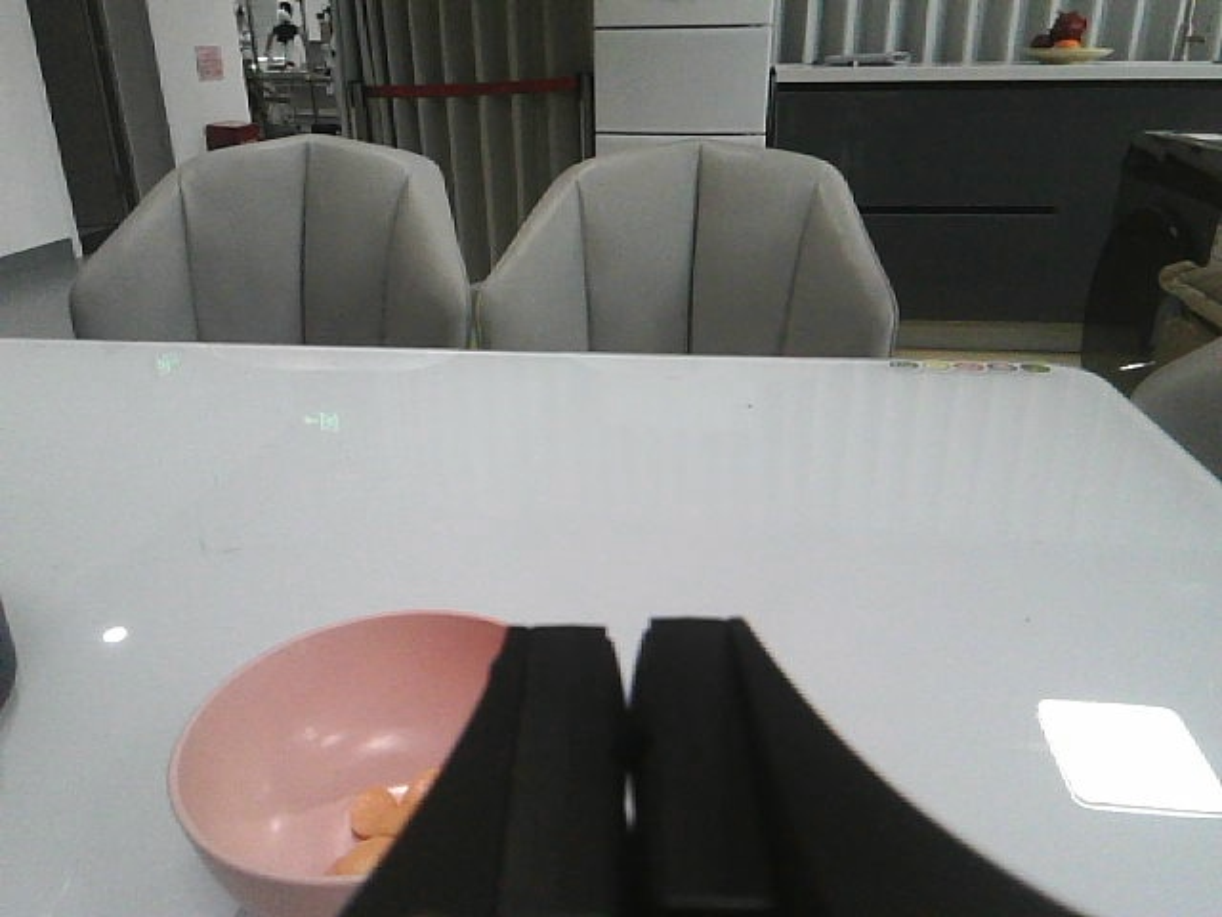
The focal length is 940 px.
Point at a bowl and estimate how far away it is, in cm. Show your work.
Pixel: (325, 747)
Edge pixels: (235, 672), (404, 787)
Apparent size = sqrt((404 - 235)**2 + (787 - 672)**2) = 204 px
True size ~ 7.8 cm
Distance from the camera = focal length * true size / apparent size = 940 * 7.8 / 204 = 35.9 cm
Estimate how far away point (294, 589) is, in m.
0.510
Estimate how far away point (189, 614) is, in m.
0.488
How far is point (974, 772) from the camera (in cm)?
37.9
